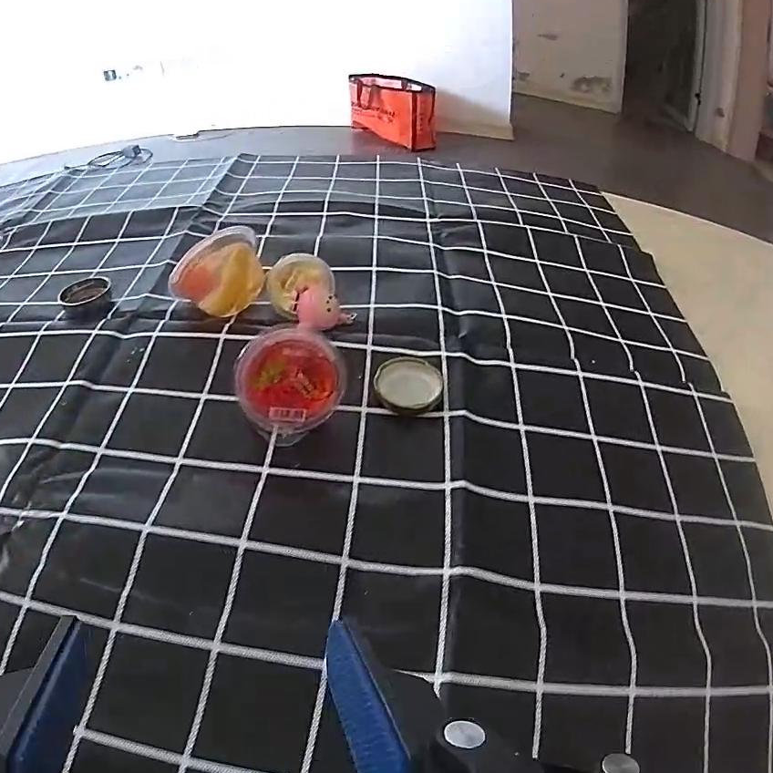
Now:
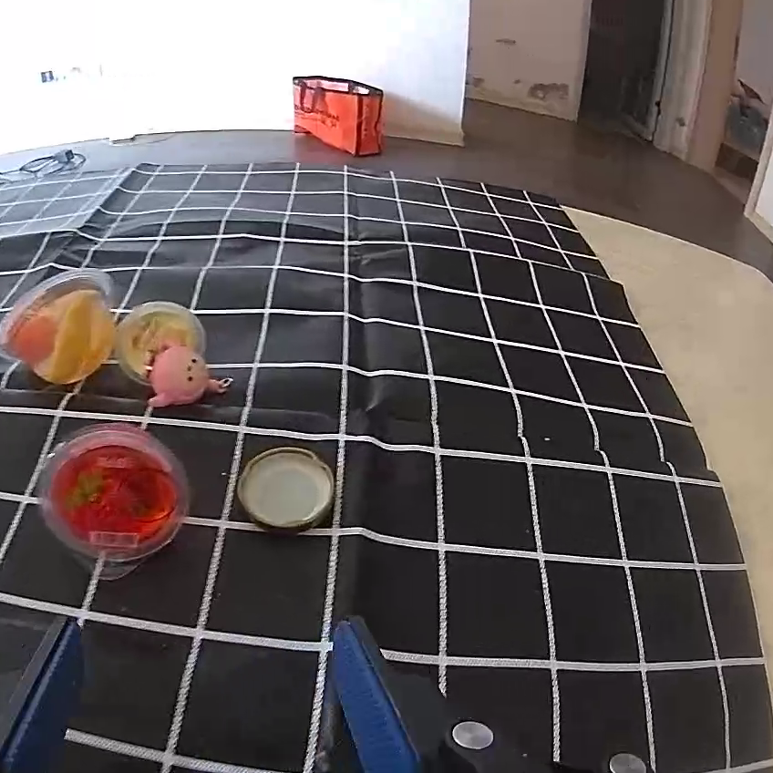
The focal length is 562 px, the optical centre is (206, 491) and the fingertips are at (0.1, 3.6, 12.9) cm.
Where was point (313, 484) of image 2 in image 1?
[426, 382]
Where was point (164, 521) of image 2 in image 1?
[326, 400]
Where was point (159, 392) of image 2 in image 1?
[304, 320]
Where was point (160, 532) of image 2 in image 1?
[322, 410]
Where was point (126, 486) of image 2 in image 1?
[301, 371]
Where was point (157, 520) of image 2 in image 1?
[321, 398]
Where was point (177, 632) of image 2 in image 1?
[341, 481]
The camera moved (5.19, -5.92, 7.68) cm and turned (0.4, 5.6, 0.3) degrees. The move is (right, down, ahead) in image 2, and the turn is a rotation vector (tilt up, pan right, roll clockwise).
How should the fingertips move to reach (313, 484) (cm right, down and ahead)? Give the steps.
Match in image 1: (426, 382)
Lens distortion: too large to triangulate
Depth: about 23.9 cm
Right of the camera = (x - centre x) * depth / focal length = (313 - 206) * 23.9 / 562 = 4.6 cm
Down from the camera = (y - centre y) * depth / focal length = (484 - 491) * 23.9 / 562 = -0.3 cm
Offset = (right, down, depth) - fingertips = (4.6, -0.3, 23.9) - (0.1, 3.6, 12.9) = (4.5, -3.9, 11.0) cm
Between the fingers? no
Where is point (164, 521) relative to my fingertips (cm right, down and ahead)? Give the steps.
Match in image 1: (326, 400)
Lens distortion: small
Without the rotation = (326, 400) rotated by (-0.4, -5.6, -0.3) degrees = (269, 405)
Shift in y = 405 - 521 = -116 px
Pixels from centre = 405 - 491 = -86 px
Depth = (focal length * move down - pixels from centre * move ahead) / shift = (562 * (-5.92) - (-86) * 7.68) / (-116) = (-3327.04 - (-660.48)) / (-116) = -2666.56 / (-116) = 23.0 cm
Right of the camera = (x - centre x) * depth / focal length = (164 - 206) * 23.0 / 562 = -1.7 cm
Down from the camera = (y - centre y) * depth / focal length = (521 - 491) * 23.0 / 562 = 1.2 cm
Offset = (right, down, depth) - fingertips = (-1.7, 1.2, 23.0) - (0.1, 3.6, 12.9) = (-1.8, -2.4, 10.1) cm
Between the fingers? no
